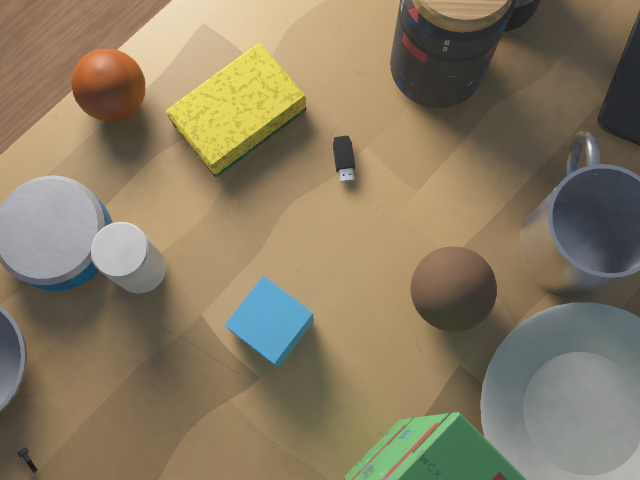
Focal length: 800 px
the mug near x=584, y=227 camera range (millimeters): 624
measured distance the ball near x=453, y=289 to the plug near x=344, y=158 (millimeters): 146
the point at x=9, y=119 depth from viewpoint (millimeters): 1377
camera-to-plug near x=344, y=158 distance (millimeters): 632
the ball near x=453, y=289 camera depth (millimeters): 555
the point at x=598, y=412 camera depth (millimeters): 591
